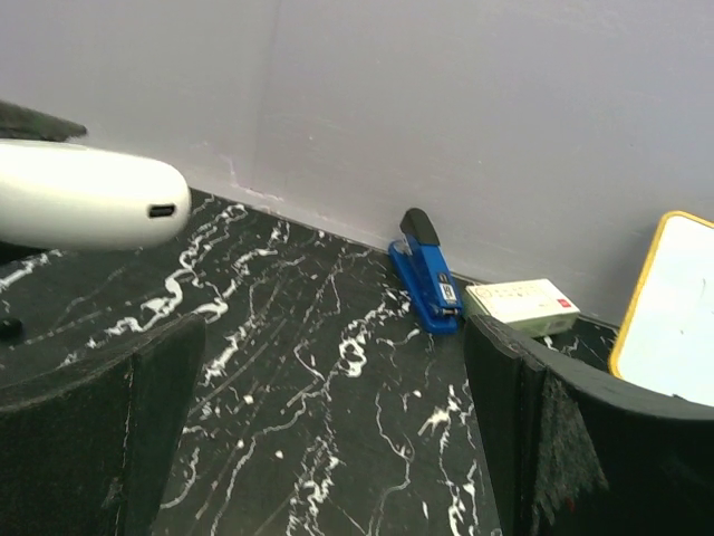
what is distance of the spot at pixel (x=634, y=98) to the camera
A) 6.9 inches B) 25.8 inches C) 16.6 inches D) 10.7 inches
C
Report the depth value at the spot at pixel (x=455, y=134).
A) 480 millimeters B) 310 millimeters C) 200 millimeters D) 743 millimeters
A
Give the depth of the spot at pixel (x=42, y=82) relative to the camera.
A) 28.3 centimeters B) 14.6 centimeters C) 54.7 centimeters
C
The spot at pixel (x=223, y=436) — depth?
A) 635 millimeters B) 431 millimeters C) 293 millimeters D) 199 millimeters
C
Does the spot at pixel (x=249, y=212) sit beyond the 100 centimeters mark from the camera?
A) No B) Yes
A
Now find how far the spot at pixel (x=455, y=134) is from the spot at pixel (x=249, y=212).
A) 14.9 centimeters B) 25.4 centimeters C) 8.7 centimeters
B
